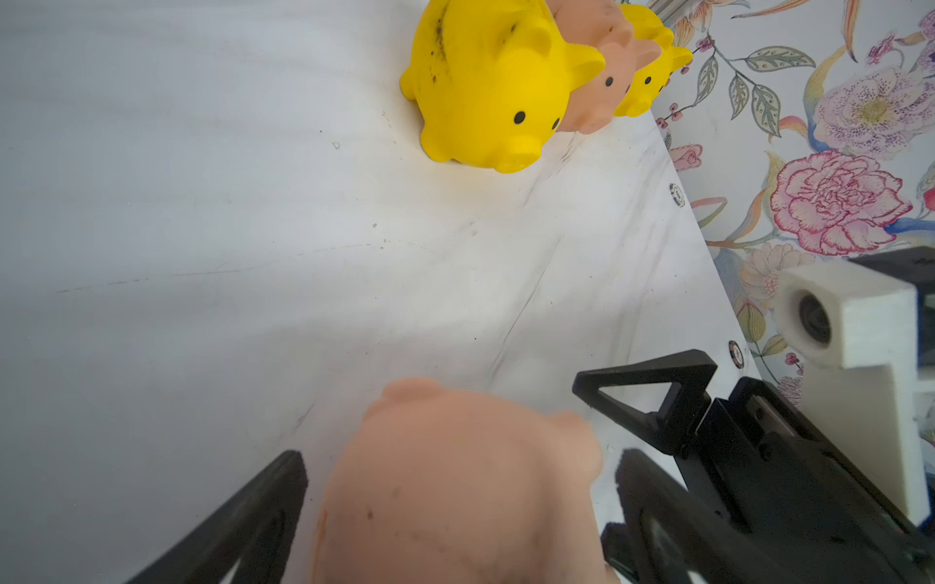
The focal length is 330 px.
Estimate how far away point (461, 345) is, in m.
0.212
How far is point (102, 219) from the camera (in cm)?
13.0
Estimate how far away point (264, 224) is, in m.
0.164
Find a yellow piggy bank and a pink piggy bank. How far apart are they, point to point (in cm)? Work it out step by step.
Yellow piggy bank: pixel (491, 78), depth ≈ 18.0 cm
Pink piggy bank: pixel (592, 23), depth ≈ 25.3 cm
Gap across the image ≈ 11.9 cm
Depth gap = 25.3 - 18.0 = 7.3 cm
Straight-line distance = sqrt(gap across the image^2 + depth gap^2) = sqrt(11.9^2 + 7.3^2) = 14.0 cm
